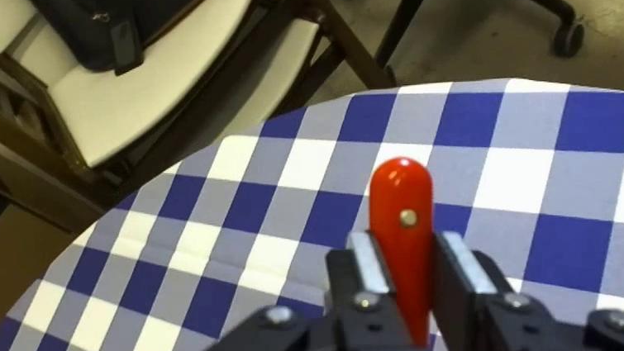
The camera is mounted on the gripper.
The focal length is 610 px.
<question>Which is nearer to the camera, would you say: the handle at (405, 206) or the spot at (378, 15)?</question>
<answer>handle at (405, 206)</answer>
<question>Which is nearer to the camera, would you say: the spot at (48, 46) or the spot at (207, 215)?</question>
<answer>spot at (207, 215)</answer>
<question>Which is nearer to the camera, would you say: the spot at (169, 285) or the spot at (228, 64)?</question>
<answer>spot at (169, 285)</answer>
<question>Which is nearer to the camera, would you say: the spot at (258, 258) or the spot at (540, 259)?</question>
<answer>spot at (540, 259)</answer>
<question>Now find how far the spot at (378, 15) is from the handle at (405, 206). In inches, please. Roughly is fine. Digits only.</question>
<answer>60</answer>
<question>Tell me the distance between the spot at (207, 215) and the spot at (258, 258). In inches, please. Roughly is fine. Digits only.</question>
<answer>3</answer>
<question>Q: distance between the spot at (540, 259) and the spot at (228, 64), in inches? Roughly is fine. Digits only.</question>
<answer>31</answer>
